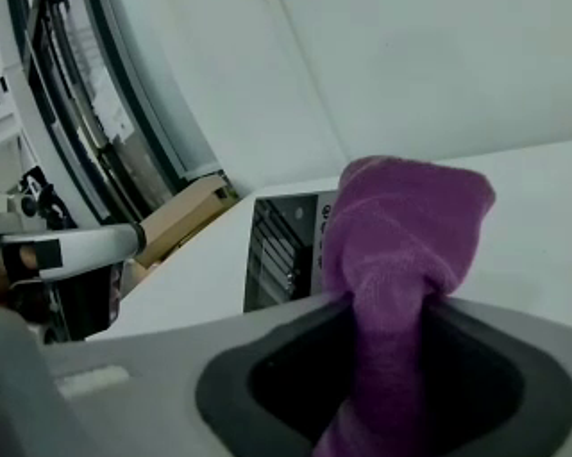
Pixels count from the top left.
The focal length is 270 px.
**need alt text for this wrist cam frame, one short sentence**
A gripper holds up a purple cloth in front of a white surface, with a second robotic device at the left.

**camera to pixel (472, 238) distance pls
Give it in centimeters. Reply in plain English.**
About 9.3cm from the camera.

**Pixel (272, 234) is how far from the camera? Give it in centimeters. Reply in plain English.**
About 24.2cm from the camera.

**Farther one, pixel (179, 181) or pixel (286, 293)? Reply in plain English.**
Pixel (179, 181) is the farther one.

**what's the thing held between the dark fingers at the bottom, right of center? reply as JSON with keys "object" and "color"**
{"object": "cloth", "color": "purple"}

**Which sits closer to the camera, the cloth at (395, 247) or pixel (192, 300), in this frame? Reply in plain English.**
The cloth at (395, 247), I think.

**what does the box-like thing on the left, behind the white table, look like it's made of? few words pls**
Brown cardboard

